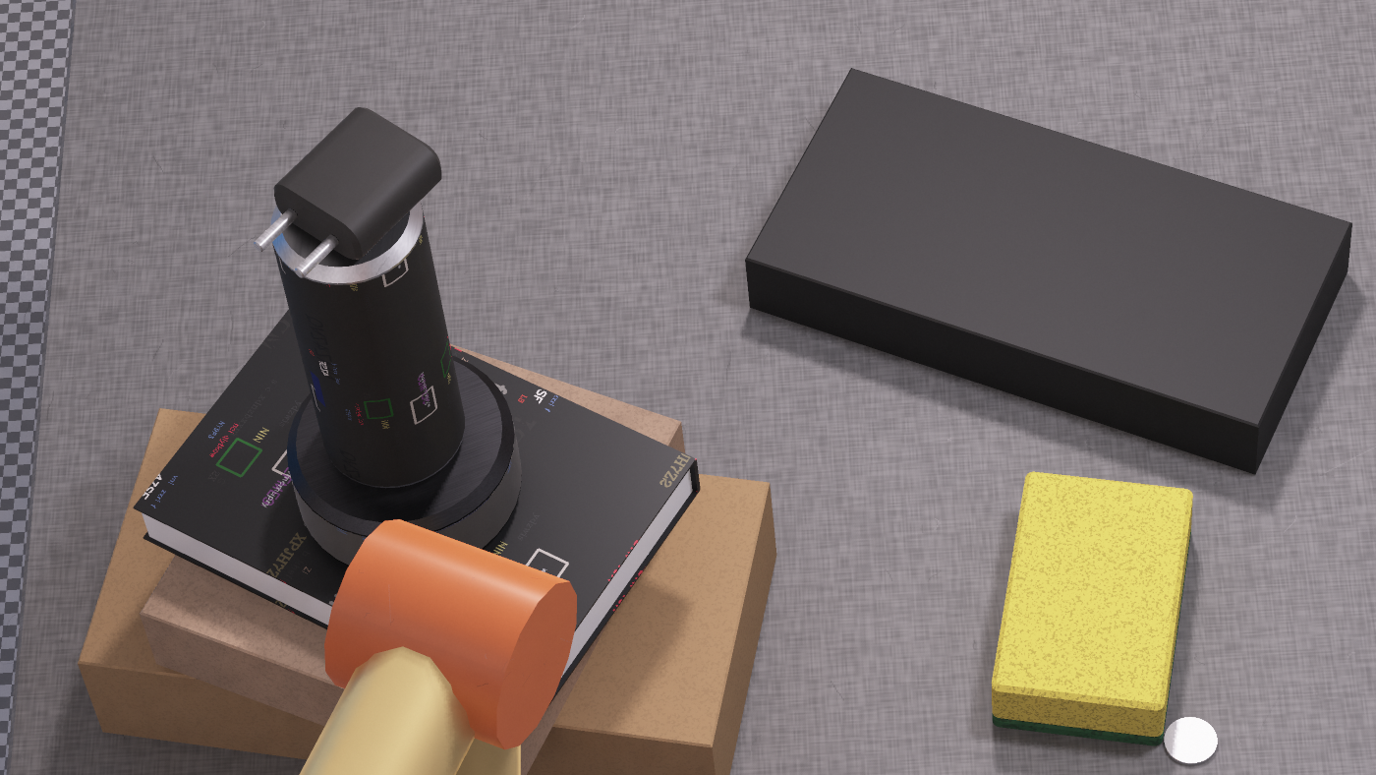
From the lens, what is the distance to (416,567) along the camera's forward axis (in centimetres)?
123.3

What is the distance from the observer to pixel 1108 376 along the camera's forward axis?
1.667m

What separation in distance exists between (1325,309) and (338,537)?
0.440m

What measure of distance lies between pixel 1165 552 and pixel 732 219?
0.261 meters

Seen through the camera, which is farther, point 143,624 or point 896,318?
point 896,318

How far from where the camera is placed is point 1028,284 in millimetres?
1696

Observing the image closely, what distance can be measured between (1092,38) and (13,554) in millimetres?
896

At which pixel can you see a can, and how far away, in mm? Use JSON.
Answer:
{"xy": [375, 354], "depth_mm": 1450}

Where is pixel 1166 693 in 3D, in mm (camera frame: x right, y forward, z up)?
(183, 1591, -117)

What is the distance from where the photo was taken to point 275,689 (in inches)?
61.77

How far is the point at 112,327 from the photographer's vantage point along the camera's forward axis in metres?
1.761

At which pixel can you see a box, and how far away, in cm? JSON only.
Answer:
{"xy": [1051, 268], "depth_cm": 169.9}

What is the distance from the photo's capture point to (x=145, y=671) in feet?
5.240

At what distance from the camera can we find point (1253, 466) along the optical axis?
1671mm

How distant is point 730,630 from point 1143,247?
25.5cm

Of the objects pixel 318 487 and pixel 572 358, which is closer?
pixel 318 487

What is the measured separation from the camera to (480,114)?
5.949 feet

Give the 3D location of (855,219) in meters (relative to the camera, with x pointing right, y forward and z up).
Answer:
(0.070, 1.721, 0.070)

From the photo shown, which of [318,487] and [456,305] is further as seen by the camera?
[456,305]
